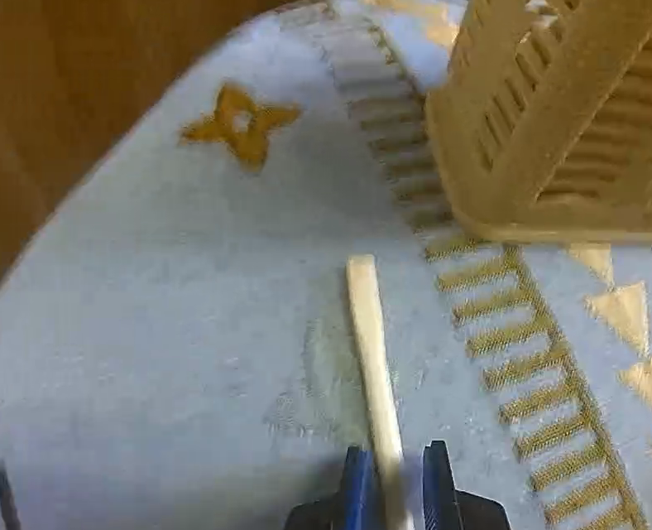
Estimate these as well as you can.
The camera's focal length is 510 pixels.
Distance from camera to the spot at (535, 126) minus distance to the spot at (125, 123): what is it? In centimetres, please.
roughly -24.2 centimetres
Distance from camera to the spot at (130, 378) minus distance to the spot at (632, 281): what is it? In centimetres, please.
roughly -2.2 centimetres
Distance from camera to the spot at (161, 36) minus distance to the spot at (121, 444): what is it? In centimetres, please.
roughly 16.7 centimetres
